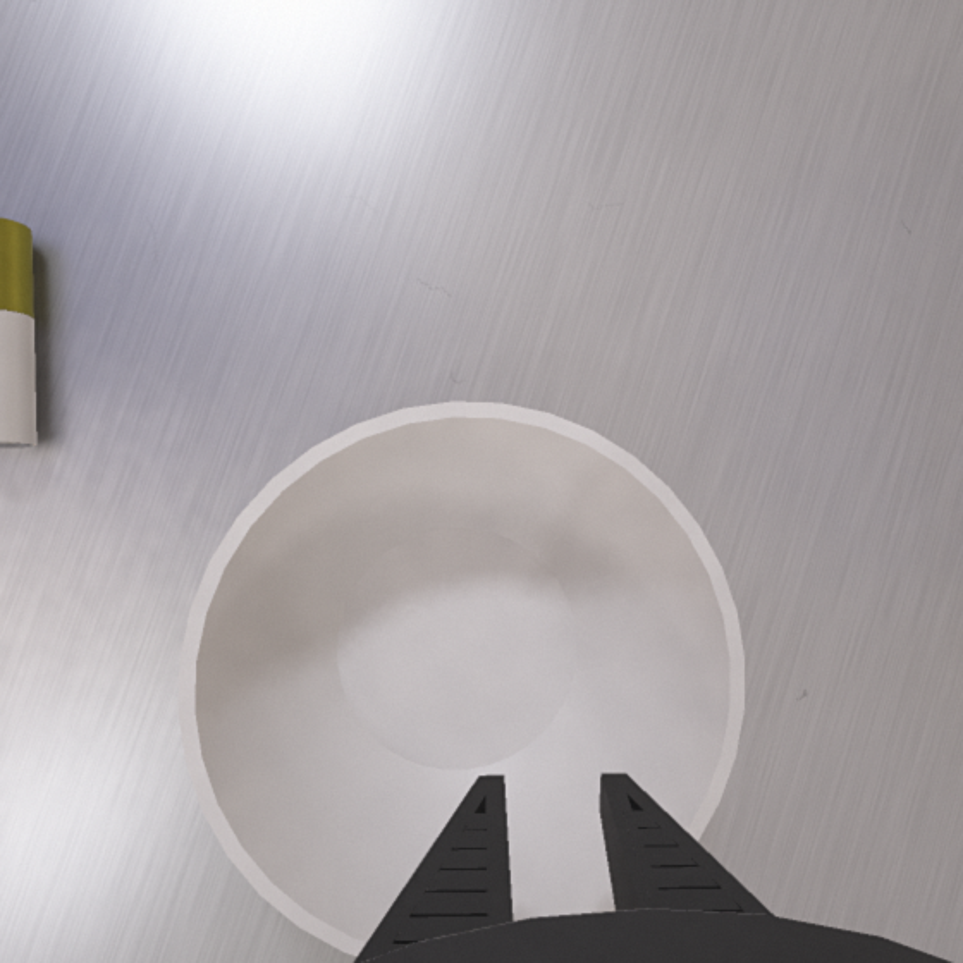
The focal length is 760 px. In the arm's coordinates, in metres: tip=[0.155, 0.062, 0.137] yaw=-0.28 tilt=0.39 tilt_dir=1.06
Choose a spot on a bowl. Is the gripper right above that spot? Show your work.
Bowl: at (453, 661)
Where the gripper would land: (498, 684)
Error right in the image: about -0.011 m
Error up in the image: about 0.006 m
Image right, in the arm's axes = (cos(yaw), sin(yaw)) = (cos(-0.28), sin(-0.28)) = (0.961, -0.276)
Image up, in the arm's axes = (-sin(yaw), cos(yaw)) = (0.276, 0.961)
Move = error right * image right + error up * image up = -0.011 * (0.961, -0.276) + 0.006 * (0.276, 0.961) = (-0.009, 0.009) m
Goal = tip + move = (0.155, 0.062) + (-0.009, 0.009) = (0.146, 0.071) m
Length of the move = sqrt((-0.009)^2 + 0.009^2) = 0.013 m
Lined up (within 0.02 m)? 0.013 < 0.02, so yes
